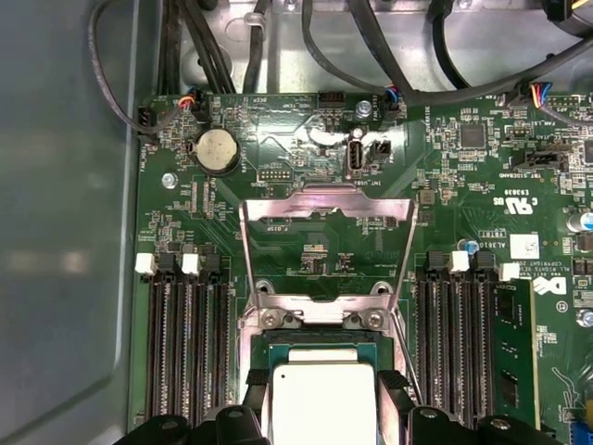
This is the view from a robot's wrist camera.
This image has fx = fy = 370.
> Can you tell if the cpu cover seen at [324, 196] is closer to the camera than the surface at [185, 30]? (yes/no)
Yes
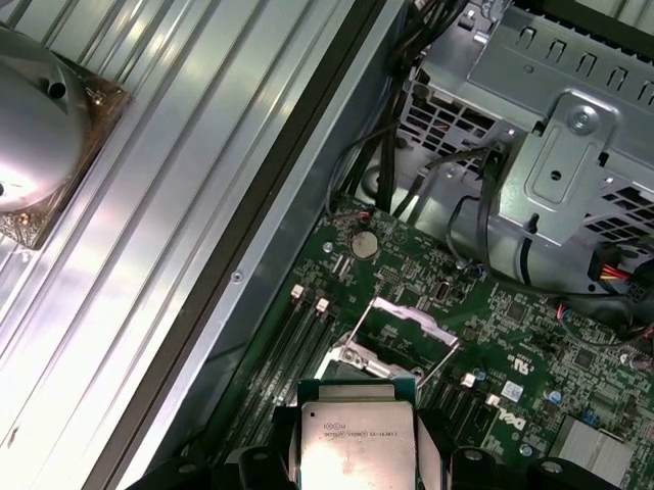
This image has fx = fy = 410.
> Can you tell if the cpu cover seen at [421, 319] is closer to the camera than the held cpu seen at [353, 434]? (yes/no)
No
